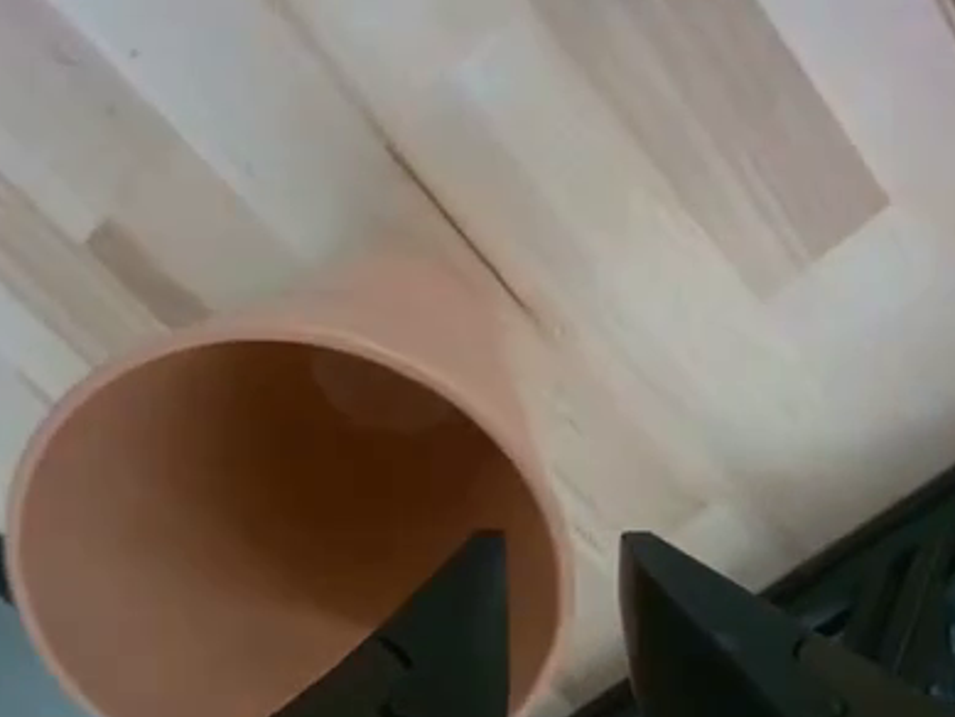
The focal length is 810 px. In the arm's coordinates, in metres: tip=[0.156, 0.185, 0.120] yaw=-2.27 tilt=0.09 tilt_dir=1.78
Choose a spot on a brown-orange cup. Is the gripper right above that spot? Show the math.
Brown-orange cup: at (278, 541)
Where the gripper would land: (570, 297)
Gap right in the picture ~ -0.067 m
Gap up in the picture ~ -0.040 m
Picture right, in the arm's axes = (cos(yaw), sin(yaw)) = (cos(-2.27), sin(-2.27)) = (-0.644, -0.765)
Picture up, in the arm's axes = (-sin(yaw), cos(yaw)) = (0.765, -0.644)
Move = gap right * picture right + gap up * picture up = -0.067 * (-0.644, -0.765) + (-0.040) * (0.765, -0.644) = (0.013, 0.077) m
Goal = tip + move = (0.156, 0.185) + (0.013, 0.077) = (0.169, 0.262) m
Distance to move = sqrt(0.013**2 + 0.077**2) = 0.078 m
Lined up (within 0.02 m)? 0.078 >= 0.02, so no
